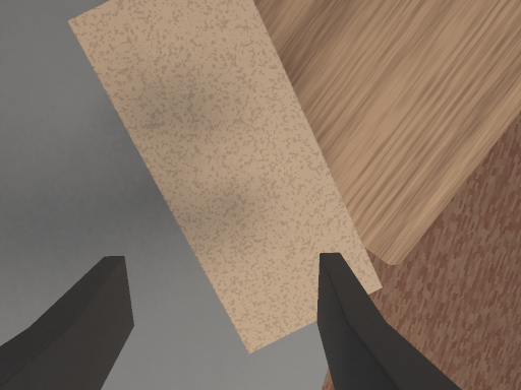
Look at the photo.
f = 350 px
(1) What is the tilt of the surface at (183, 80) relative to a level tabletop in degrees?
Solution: 0°
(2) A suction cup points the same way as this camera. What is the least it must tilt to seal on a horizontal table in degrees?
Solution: 10°
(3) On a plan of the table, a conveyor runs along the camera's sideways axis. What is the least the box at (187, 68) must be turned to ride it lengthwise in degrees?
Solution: 64°
